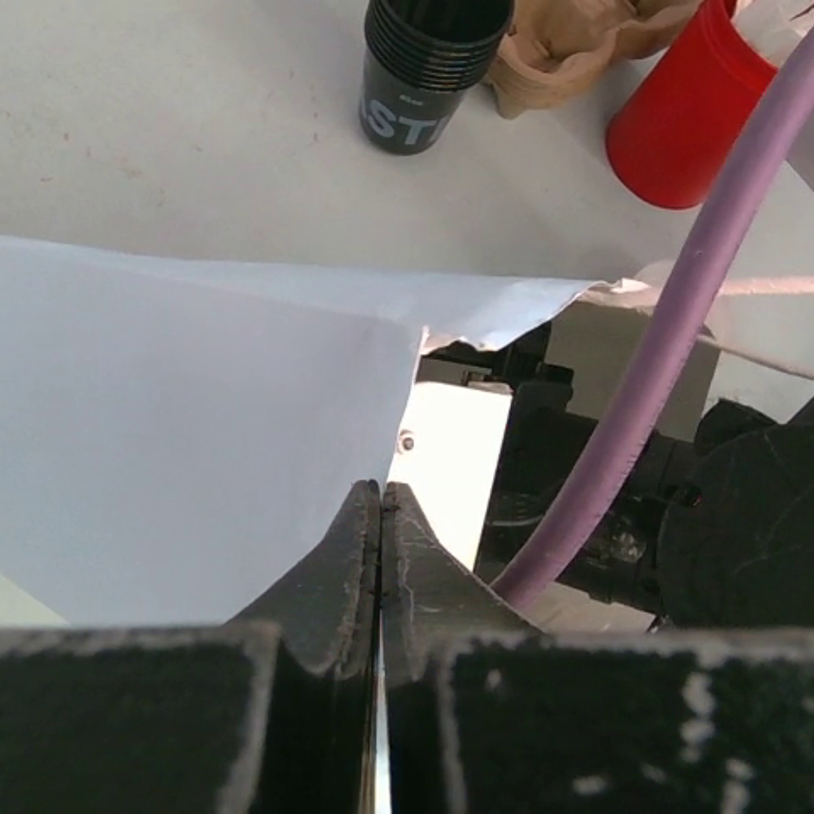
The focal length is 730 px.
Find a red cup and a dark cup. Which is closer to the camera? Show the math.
Red cup: at (679, 122), depth ≈ 54.0 cm
Dark cup: at (433, 38), depth ≈ 43.6 cm
Depths: 43.6 < 54.0
Closer: dark cup
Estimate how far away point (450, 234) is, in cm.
55.4
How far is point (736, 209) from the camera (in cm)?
10.8
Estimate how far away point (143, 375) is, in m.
0.198
